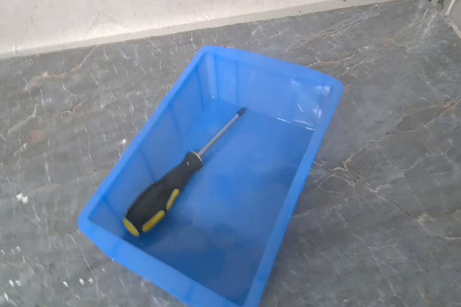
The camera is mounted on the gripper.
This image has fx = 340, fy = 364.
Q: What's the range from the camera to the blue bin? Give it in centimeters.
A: 27.3 cm
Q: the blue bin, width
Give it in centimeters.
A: 13.1 cm
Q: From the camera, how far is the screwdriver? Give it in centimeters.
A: 28.7 cm
